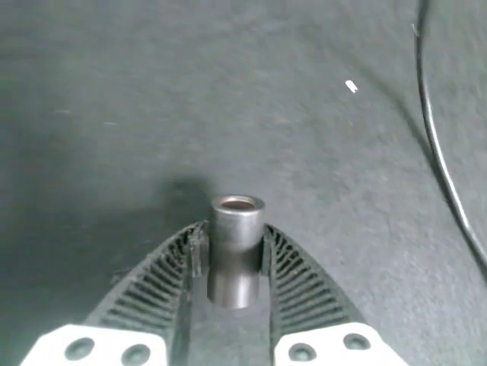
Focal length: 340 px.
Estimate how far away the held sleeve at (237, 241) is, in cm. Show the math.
Actual size ≈ 4.0 cm
Edges: (237, 195), (237, 308)
Apparent size = 308 − 195 = 113 px
Distance = focal length × actual size ÷ apparent size = 340 × 4.0 ÷ 113 = 12.0 cm
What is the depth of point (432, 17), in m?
0.172
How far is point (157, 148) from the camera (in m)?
0.154
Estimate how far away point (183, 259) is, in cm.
10.6
